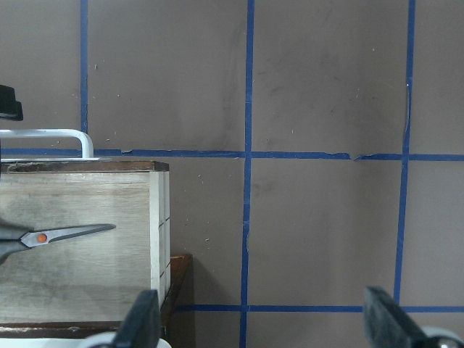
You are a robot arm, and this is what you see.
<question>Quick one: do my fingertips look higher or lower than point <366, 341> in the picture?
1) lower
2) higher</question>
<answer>2</answer>
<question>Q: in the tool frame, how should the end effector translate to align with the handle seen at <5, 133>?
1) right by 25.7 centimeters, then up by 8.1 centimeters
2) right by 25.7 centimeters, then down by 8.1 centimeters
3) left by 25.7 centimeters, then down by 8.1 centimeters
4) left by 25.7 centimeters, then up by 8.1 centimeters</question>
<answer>4</answer>
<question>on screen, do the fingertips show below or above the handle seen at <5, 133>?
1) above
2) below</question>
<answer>2</answer>
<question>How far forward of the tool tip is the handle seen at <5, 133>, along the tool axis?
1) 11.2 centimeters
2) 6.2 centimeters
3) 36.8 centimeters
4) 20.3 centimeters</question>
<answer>4</answer>
